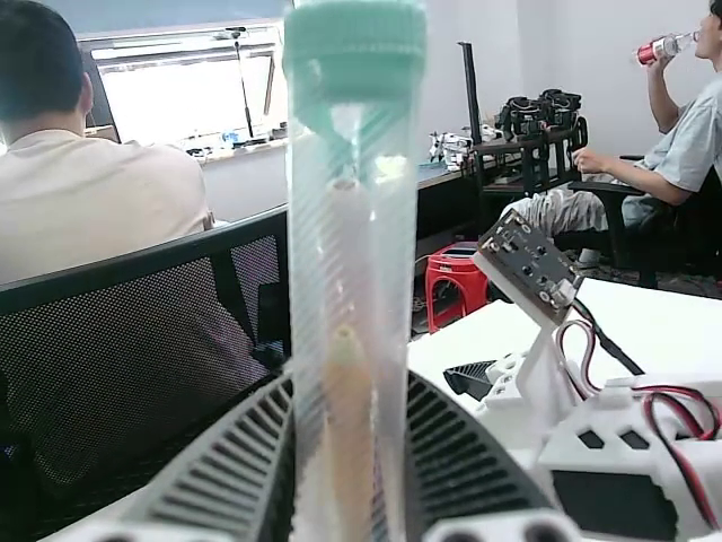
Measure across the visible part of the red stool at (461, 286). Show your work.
Physical size ≈ 23.0 cm
Edge pixels: (425, 289), (486, 285)
Apparent size = √((486 - 425)² + (289 - 285)²) = 61 px
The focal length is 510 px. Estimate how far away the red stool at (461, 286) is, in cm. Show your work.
Distance = focal length · physical size / apparent size = 510 · 23.0 / 61 = 192.3 cm
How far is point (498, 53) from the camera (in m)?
2.536
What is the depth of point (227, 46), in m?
1.905
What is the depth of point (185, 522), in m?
0.080
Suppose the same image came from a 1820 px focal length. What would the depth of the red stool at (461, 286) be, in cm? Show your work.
Distance = focal length · physical size / apparent size = 1820 · 23.0 / 61 = 686.2 cm
